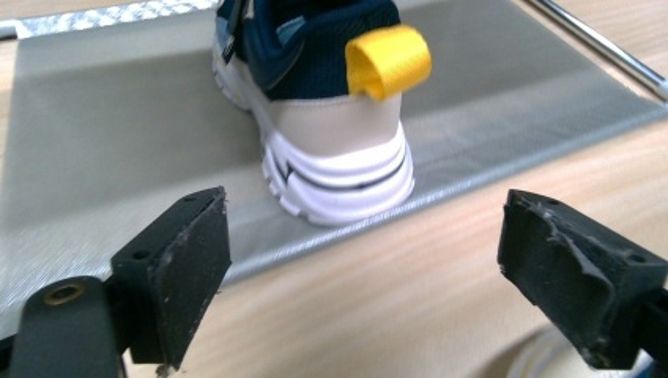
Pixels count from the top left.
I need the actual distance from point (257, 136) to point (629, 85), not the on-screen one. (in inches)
11.8 in.
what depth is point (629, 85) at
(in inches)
10.9 in.
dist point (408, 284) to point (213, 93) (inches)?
7.2 in.
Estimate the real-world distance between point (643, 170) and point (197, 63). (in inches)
12.8 in.
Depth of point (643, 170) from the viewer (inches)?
9.0 in.
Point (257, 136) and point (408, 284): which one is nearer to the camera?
Point (408, 284).
